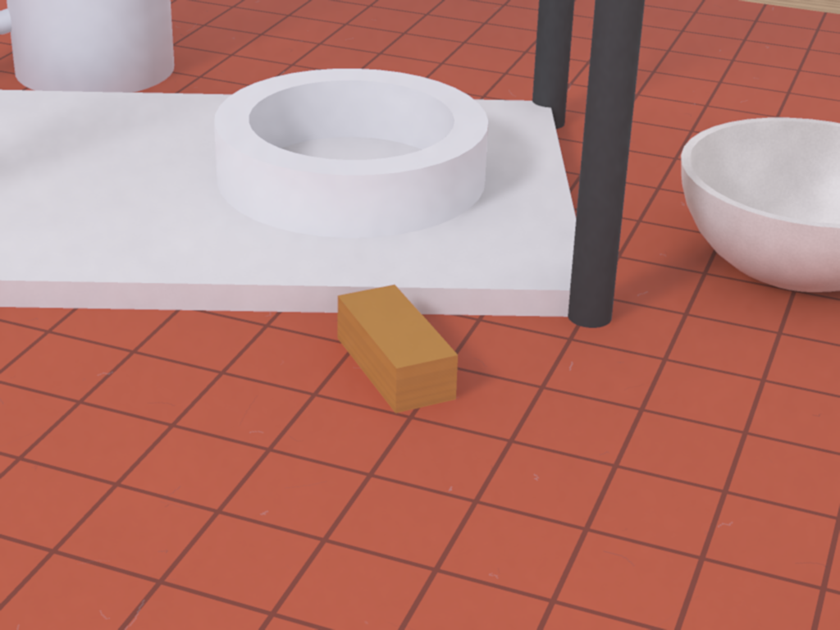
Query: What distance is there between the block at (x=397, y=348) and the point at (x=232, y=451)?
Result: roughly 5.9 cm
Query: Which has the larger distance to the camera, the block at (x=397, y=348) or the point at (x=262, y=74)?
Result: the point at (x=262, y=74)
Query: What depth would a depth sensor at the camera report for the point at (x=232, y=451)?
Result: roughly 42.7 cm
